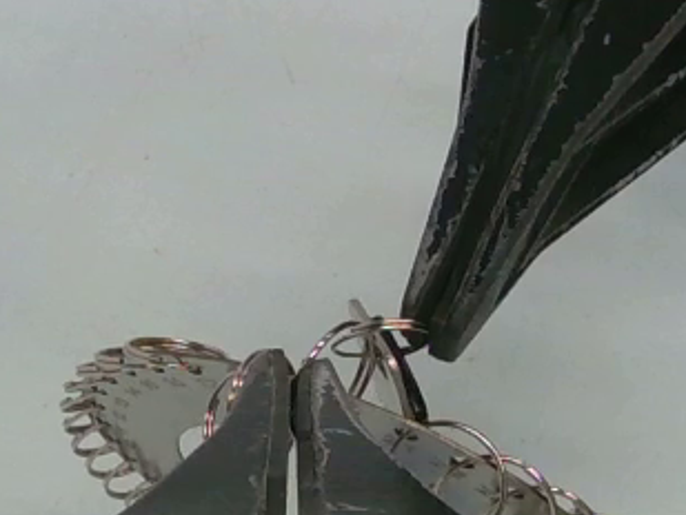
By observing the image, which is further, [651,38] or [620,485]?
[620,485]

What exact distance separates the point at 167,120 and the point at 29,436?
0.23 metres

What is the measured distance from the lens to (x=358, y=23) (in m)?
0.60

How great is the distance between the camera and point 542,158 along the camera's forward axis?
135mm

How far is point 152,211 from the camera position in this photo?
517 millimetres

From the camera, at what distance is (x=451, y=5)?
1.990 feet

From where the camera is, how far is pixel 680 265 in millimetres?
461

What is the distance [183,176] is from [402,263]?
152mm

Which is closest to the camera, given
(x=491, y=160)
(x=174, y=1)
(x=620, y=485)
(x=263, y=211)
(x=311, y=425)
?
(x=311, y=425)

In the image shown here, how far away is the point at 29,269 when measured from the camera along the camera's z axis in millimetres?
499

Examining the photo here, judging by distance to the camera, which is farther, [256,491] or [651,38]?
[651,38]

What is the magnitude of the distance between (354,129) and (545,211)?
40.5 cm

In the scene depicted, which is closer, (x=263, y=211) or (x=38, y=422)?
(x=38, y=422)

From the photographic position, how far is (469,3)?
60.7 centimetres

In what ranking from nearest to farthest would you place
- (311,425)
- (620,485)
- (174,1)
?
(311,425)
(620,485)
(174,1)

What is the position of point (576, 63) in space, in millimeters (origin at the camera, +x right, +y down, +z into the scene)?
(34, -28, 128)

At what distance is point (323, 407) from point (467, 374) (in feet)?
1.05

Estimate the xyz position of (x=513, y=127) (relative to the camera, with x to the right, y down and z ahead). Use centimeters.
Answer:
(2.6, -2.0, 13.3)

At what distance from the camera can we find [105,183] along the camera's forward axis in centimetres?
53.5

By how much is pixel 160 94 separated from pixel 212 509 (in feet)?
1.72

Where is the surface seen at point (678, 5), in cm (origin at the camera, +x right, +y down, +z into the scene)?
(4.6, -3.5, 12.3)

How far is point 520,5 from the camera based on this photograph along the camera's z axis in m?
0.13

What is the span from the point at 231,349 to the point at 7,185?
20.1cm
